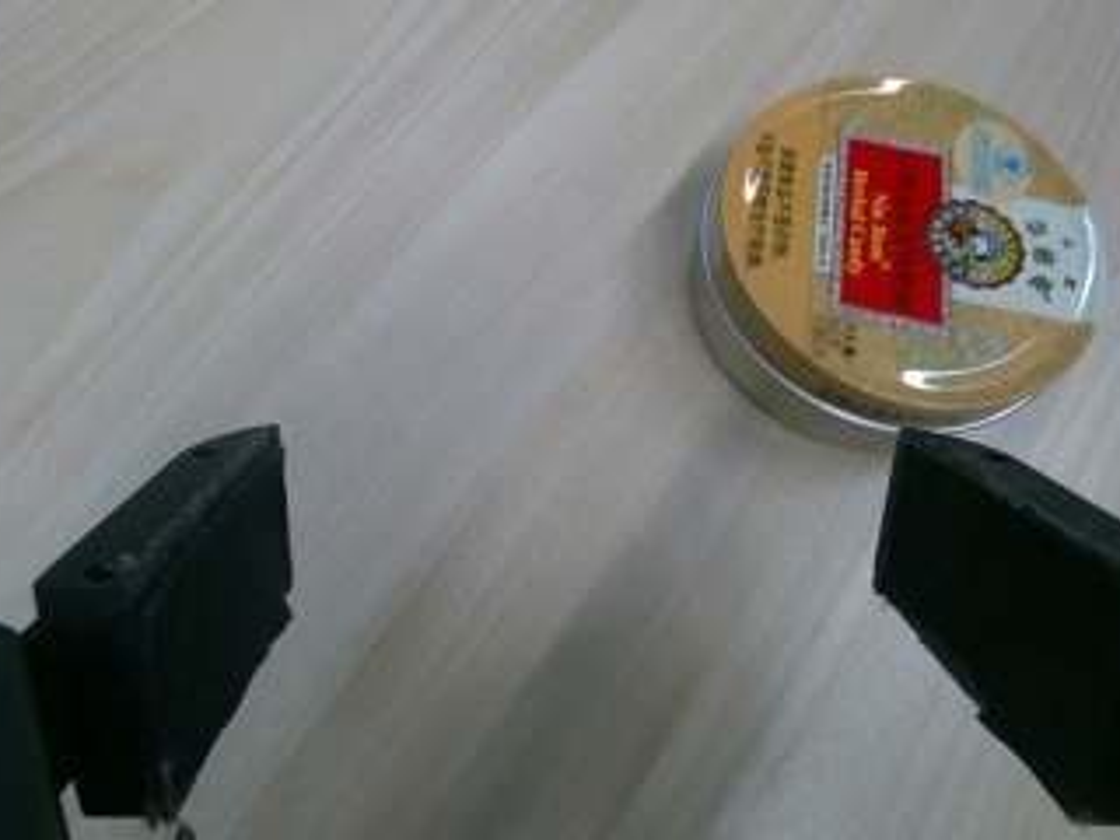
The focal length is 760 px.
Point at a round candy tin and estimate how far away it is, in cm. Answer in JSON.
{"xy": [901, 271], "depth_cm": 13.2}
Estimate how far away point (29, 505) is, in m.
0.134
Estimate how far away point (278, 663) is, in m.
0.128
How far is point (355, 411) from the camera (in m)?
0.143
